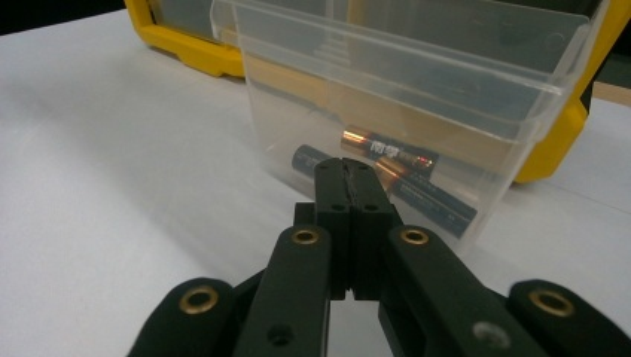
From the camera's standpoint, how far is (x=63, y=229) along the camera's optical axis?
0.549ft

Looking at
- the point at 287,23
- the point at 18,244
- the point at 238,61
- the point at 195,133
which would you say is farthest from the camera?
the point at 238,61

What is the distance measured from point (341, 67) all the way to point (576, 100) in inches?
4.64

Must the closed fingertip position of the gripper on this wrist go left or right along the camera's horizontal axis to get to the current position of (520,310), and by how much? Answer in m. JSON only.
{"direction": "right", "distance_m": 0.027}

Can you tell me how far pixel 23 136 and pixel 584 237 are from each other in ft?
1.171

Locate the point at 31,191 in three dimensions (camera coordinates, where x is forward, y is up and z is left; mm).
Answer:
(188, -8, 166)

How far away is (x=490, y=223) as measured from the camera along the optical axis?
0.564 ft

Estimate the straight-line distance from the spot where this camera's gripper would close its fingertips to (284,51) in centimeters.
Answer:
6.0

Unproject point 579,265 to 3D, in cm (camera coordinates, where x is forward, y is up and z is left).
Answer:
(15.3, -4.2, -12.6)

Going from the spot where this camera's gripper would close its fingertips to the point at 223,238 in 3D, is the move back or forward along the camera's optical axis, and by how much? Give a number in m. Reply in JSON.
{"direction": "forward", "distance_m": 0.053}

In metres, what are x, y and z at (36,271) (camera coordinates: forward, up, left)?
(0.148, -0.043, 0.129)

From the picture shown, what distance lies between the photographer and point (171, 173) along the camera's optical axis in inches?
7.94

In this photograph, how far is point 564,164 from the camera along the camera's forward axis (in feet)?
0.688

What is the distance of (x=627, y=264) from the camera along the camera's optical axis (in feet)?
0.504

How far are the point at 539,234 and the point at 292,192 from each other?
134mm

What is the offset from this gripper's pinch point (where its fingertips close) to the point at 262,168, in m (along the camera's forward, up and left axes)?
(0.093, 0.013, 0.042)

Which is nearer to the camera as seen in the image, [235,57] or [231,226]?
[231,226]

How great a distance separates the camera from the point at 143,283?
14.6cm

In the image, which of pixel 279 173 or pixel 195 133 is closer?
pixel 279 173

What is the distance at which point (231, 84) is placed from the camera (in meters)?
0.290

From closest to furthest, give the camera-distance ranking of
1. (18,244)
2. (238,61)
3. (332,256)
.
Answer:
1. (332,256)
2. (18,244)
3. (238,61)

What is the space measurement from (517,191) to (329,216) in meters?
0.159

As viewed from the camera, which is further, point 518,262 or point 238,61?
point 238,61

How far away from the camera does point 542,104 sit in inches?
3.18

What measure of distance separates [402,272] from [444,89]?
58 millimetres

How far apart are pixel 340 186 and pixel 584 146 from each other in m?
0.226

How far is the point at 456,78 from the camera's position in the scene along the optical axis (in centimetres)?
9.0
